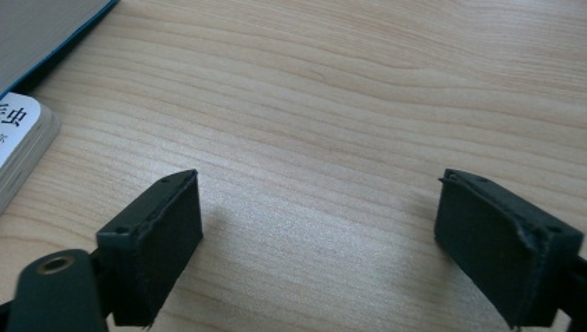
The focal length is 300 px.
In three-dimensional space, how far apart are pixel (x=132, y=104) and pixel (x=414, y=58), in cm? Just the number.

12.5

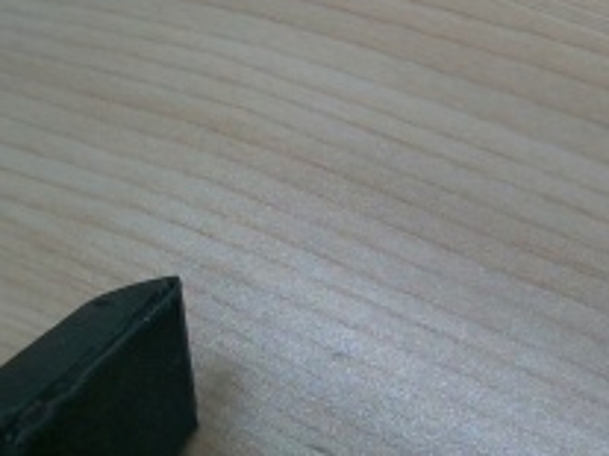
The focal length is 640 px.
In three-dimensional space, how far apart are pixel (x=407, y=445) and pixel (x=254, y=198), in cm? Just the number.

5.2

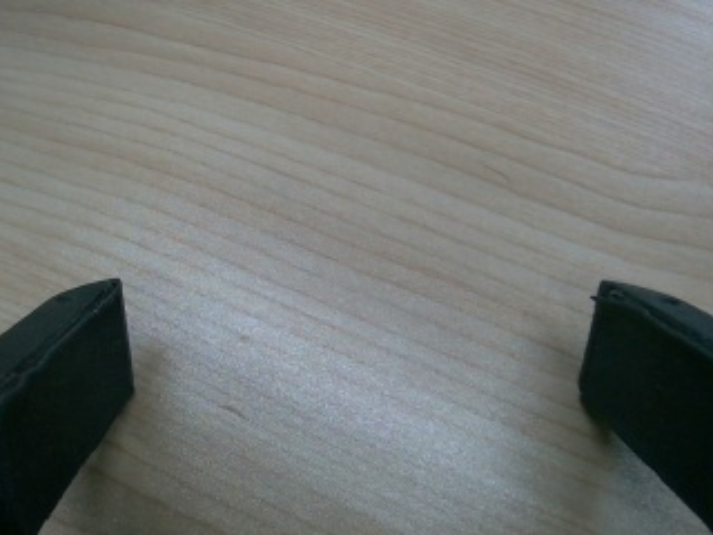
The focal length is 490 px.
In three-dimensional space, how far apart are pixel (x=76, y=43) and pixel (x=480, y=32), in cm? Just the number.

12.1

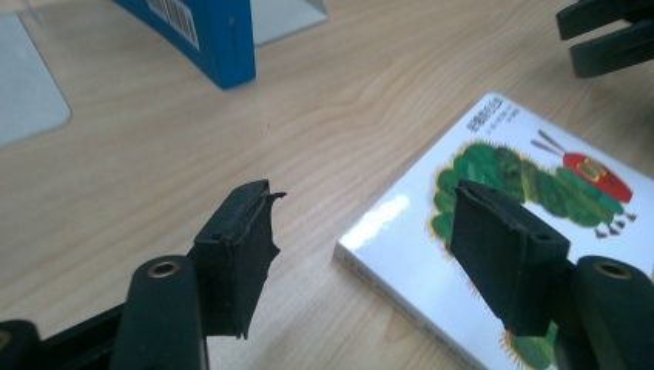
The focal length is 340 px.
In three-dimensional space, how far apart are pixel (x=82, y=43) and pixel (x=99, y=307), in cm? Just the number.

20.5

